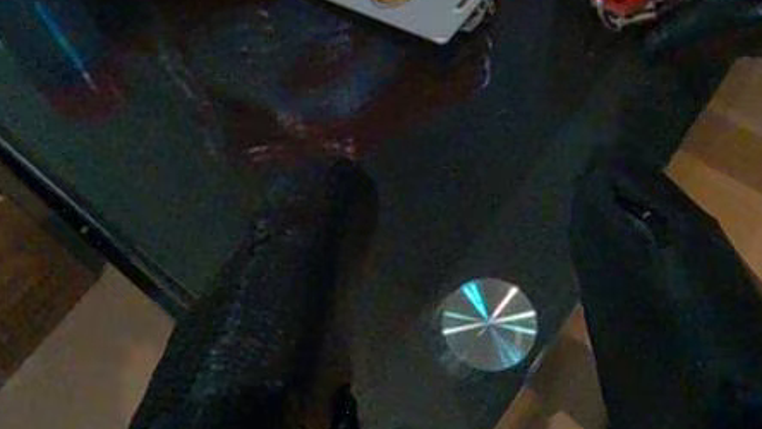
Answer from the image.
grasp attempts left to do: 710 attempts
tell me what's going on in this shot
two black gripper fingers reach over a dark, glossy surface with a shiny round metal disc on it. part of a pale flat object and something red are cut off at the top. a brown and tan patterned floor shows around the edges.
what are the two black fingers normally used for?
they're used for gripping and picking things up.
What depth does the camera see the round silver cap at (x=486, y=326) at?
21.6 centimetres.
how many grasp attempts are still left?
there are 710 attempts left.
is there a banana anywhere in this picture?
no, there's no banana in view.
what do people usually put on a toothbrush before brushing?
some toothpaste
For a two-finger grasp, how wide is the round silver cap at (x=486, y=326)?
3.1 centimetres.
